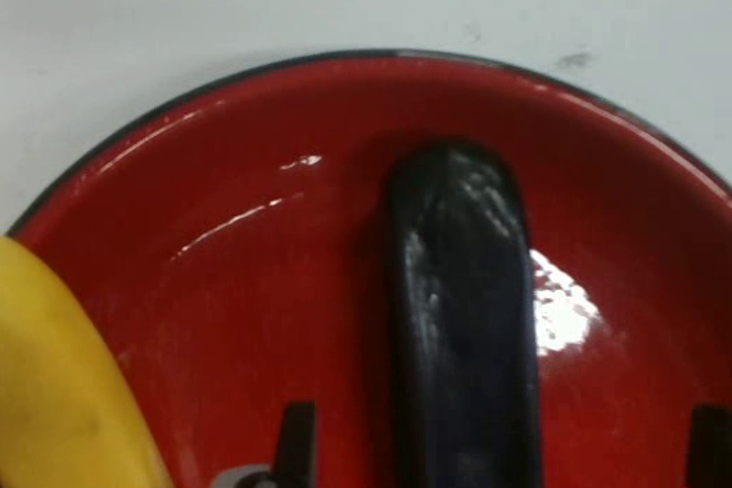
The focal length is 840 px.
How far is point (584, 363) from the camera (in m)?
0.257
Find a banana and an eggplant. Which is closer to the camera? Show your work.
Banana: at (42, 415), depth ≈ 19.0 cm
Eggplant: at (465, 344), depth ≈ 22.6 cm
Depths: 19.0 < 22.6
Closer to the camera: banana
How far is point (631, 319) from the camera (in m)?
0.260
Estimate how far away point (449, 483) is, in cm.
21.7
